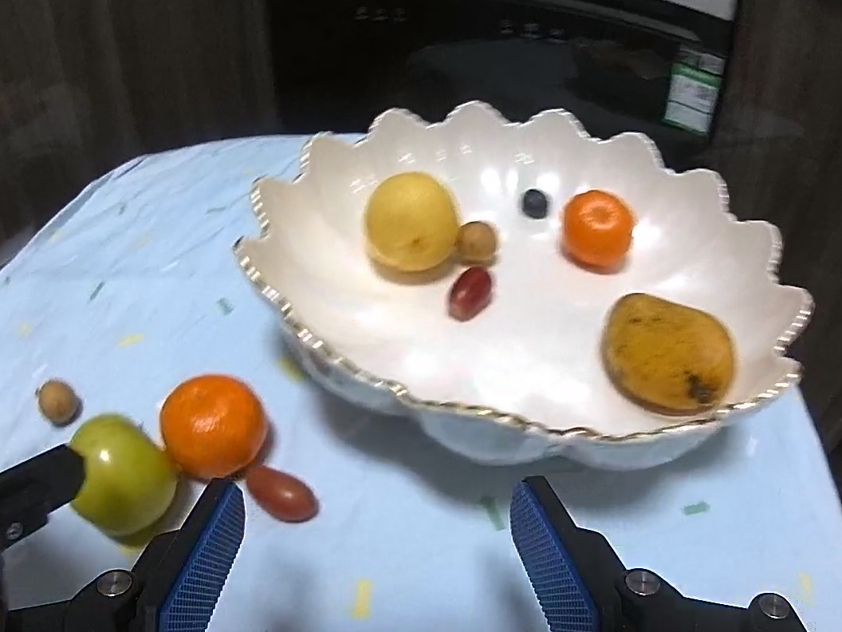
1. farther from camera: the white scalloped bowl at 513,385 or the tangerine at 597,223?
(A) the tangerine
(B) the white scalloped bowl
A
2. For a two-finger grasp, how wide is the lemon at 411,213?
(A) 5 centimetres
(B) 3 centimetres
A
